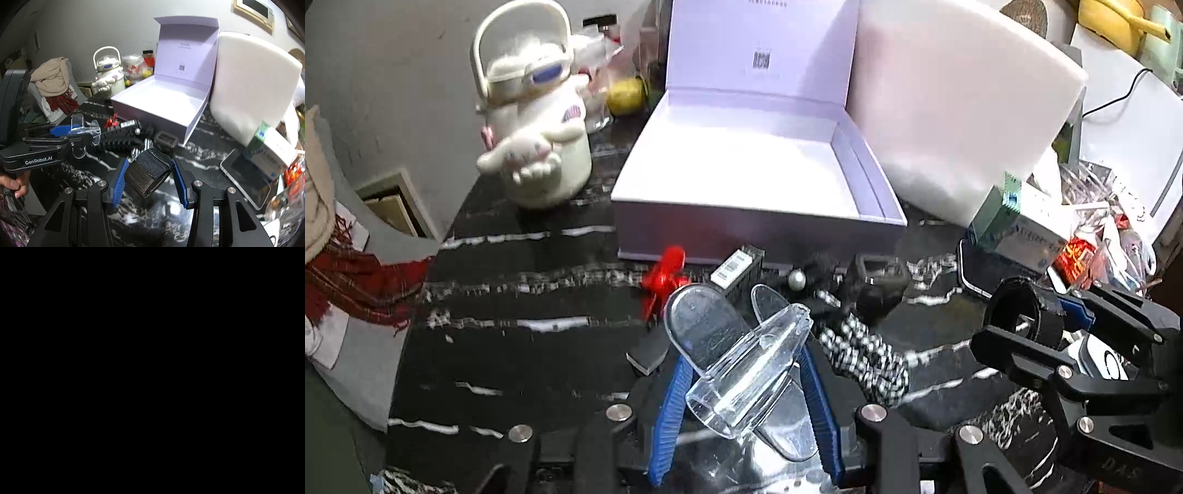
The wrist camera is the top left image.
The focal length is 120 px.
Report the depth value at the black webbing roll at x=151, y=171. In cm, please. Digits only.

9.5

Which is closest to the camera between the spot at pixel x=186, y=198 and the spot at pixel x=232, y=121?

spot at pixel x=186, y=198

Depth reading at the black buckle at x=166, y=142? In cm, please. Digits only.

20.7

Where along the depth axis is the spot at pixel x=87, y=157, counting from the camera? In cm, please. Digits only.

23.7

